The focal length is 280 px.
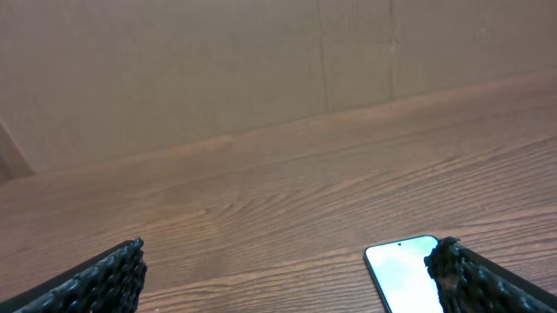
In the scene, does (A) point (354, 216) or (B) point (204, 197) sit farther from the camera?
(B) point (204, 197)

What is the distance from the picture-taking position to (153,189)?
1.554ft

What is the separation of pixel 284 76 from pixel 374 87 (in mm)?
202

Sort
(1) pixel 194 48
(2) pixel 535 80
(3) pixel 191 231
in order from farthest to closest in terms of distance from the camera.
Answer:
(2) pixel 535 80
(1) pixel 194 48
(3) pixel 191 231

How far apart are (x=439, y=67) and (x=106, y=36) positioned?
2.222 feet

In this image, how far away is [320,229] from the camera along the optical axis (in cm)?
33.3

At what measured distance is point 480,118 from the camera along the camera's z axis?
489mm

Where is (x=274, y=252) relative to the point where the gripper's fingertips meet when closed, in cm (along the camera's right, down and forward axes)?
(-0.4, 7.3, 21.9)

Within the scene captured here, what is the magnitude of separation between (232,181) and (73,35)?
40.2cm

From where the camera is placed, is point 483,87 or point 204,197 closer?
point 204,197

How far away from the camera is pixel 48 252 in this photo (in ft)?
1.251

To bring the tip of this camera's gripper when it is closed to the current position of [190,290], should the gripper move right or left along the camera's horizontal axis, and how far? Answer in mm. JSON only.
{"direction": "left", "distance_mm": 91}

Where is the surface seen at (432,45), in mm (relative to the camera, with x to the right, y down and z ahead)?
(321, -235, 590)

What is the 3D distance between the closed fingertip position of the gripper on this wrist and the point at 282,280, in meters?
0.207

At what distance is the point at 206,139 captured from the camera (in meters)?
0.617

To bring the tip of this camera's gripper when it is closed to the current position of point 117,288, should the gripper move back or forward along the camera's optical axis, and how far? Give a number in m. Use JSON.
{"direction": "back", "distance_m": 0.018}

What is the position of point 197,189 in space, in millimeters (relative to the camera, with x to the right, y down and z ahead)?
(-129, 52, 450)

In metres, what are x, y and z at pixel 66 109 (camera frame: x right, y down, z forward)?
(-0.432, -0.096, 0.568)

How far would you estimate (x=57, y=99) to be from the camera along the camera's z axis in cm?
55.7

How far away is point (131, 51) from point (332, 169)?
43.5 cm

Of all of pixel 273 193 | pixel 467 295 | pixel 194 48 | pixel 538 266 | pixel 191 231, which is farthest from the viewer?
pixel 194 48

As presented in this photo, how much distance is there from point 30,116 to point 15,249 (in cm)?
30.1

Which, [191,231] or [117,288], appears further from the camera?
[191,231]

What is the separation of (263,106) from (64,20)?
0.389 meters

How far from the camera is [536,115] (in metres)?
0.468

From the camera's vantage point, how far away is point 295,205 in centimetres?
37.8

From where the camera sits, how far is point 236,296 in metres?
0.275
